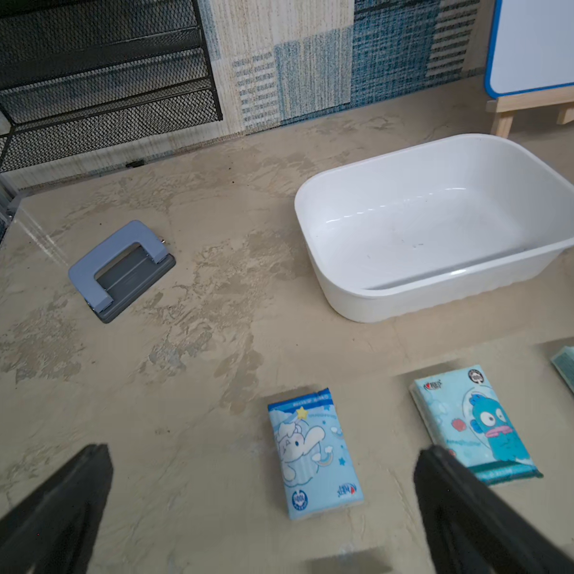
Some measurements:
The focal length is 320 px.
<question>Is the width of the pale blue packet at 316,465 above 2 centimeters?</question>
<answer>yes</answer>
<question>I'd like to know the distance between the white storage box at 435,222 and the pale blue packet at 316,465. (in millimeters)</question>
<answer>About 276 millimeters, straight-line.</answer>
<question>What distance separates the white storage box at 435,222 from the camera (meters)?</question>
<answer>I'd estimate 0.362 meters.</answer>
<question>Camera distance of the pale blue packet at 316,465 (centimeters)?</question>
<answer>Estimated at 22.0 centimeters.</answer>
